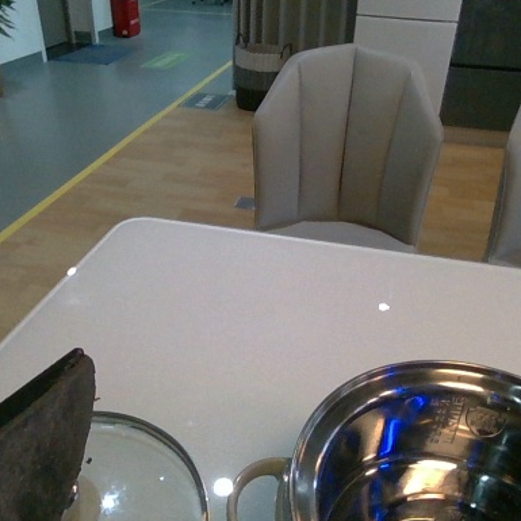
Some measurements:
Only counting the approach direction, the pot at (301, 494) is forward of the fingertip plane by 127 millimetres.
